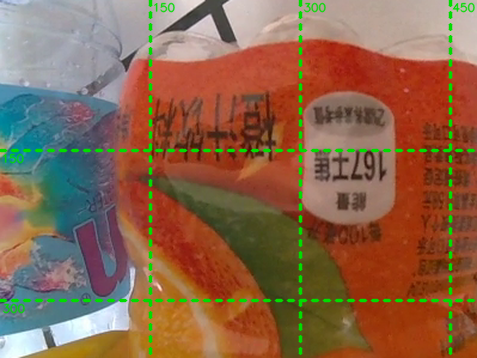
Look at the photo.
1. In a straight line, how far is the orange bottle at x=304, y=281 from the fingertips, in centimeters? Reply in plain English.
Distance from the fingertips to the orange bottle at x=304, y=281: 4.2 cm.
